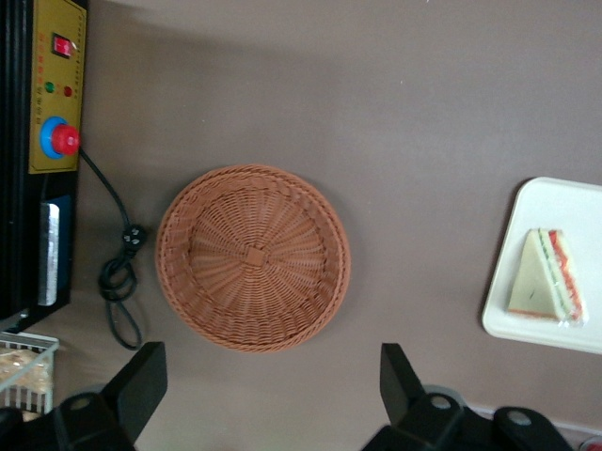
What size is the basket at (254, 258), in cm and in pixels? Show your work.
Real size ≈ 28.9 cm
Edges: (160, 227), (345, 289)
Apparent size = √((345 - 160)² + (289 - 227)²) = 195 px
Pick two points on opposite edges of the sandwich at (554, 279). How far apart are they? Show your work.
Real size ≈ 13.5 cm
Edges: (546, 317), (564, 237)
Apparent size = √((564 - 546)² + (317 - 237)²) = 82 px
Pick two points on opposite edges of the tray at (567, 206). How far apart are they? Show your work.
Real size ≈ 27.0 cm
Edges: (540, 343), (567, 180)
Apparent size = √((567 - 540)² + (343 - 180)²) = 165 px
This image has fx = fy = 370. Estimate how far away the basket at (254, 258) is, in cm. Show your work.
Depth = focal length × real size / apparent size = 370 × 28.9 / 195 = 54.8 cm
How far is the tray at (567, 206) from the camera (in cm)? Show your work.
Depth = focal length × real size / apparent size = 370 × 27.0 / 165 = 60.5 cm
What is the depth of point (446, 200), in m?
0.567
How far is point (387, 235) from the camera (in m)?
0.582
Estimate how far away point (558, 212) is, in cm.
56.1
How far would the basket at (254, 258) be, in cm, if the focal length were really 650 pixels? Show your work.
Depth = focal length × real size / apparent size = 650 × 28.9 / 195 = 96.3 cm
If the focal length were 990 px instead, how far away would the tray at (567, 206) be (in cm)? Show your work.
Depth = focal length × real size / apparent size = 990 × 27.0 / 165 = 162.0 cm
